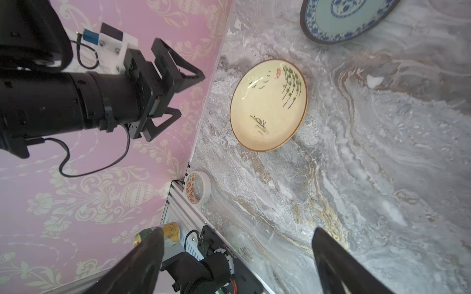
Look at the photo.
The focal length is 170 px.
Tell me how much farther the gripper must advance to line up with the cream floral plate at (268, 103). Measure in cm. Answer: About 30 centimetres.
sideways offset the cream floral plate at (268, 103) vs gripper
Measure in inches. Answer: Around 3 inches to the right.
